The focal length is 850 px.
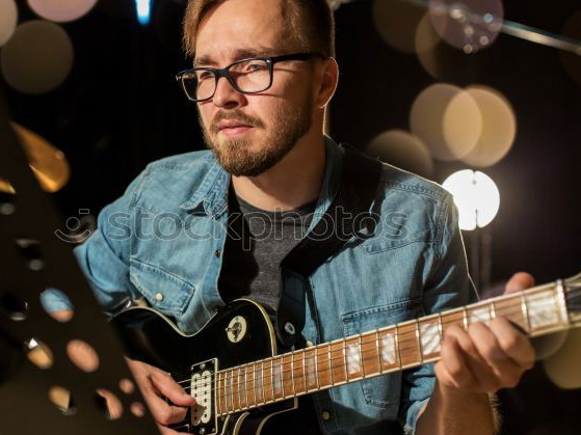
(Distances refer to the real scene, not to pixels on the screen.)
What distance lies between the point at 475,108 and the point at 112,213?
95.8 inches

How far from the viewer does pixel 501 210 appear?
3.85 m

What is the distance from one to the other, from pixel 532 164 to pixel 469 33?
694mm

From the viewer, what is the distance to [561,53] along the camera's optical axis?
3.90 m

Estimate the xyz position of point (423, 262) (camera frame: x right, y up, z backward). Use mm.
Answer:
(255, -86, -1657)

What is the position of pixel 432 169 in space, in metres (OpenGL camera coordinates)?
(0.64, 0.22, -3.90)

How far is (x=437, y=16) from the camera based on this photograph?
3983 mm

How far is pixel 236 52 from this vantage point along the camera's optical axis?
5.72 ft

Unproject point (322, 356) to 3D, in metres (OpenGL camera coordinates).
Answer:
(0.05, -0.24, -1.47)

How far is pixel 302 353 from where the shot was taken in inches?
58.5

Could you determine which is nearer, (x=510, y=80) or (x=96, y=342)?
(x=96, y=342)

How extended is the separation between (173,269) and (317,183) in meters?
0.36

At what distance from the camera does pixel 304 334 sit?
1624 millimetres

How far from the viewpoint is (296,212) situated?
177 cm

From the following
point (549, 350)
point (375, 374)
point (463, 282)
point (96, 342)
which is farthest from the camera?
point (549, 350)

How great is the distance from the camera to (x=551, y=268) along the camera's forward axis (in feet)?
12.6

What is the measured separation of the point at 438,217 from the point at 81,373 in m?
0.93

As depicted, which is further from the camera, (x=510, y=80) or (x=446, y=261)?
(x=510, y=80)

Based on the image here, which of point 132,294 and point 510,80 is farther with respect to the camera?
point 510,80

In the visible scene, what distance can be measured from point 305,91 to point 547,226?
2372mm

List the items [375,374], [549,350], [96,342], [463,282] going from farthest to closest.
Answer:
[549,350], [463,282], [375,374], [96,342]

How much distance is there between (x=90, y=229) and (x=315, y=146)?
1.34 m

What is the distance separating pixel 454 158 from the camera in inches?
153
